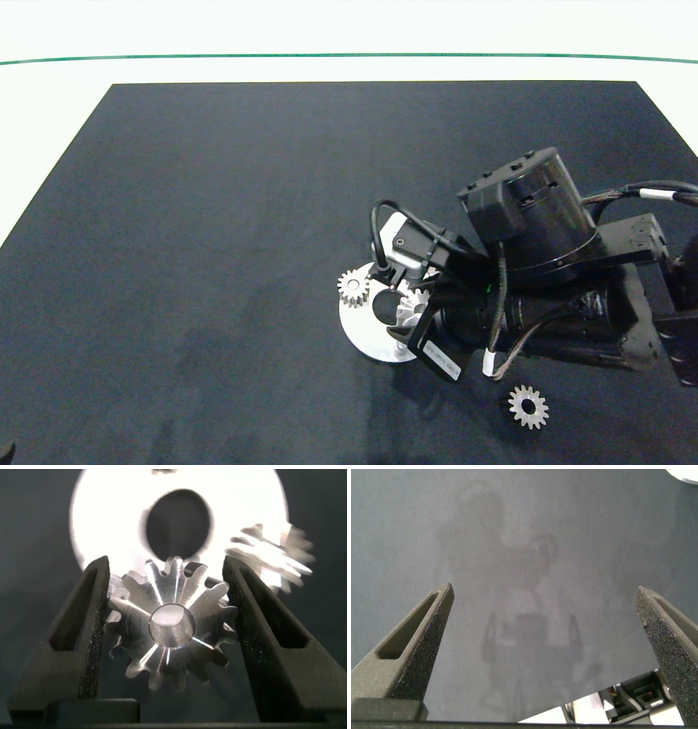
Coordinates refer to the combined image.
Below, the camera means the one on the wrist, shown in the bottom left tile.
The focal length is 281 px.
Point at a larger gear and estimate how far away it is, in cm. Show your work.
Location: (168, 630)
Edge pixels: (116, 644), (226, 601)
Apparent size = √((226 − 116)² + (644 − 601)²) = 118 px
True size ≈ 4.3 cm
Depth = focal length × true size ÷ apparent size = 281 × 4.3 ÷ 118 = 10.2 cm
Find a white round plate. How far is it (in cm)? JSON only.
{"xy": [109, 517], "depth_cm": 18.6}
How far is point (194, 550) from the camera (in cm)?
19.1
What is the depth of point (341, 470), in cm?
18.5
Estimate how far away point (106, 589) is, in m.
0.106
